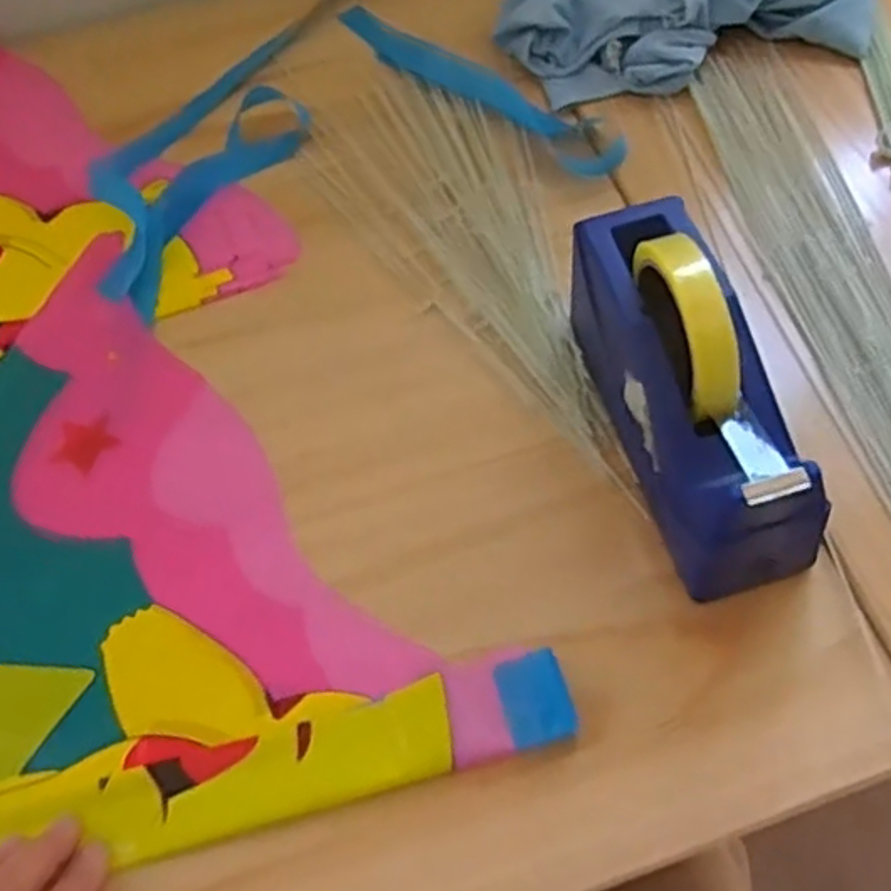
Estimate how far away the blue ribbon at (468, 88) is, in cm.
73.2
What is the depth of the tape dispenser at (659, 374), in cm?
50.1
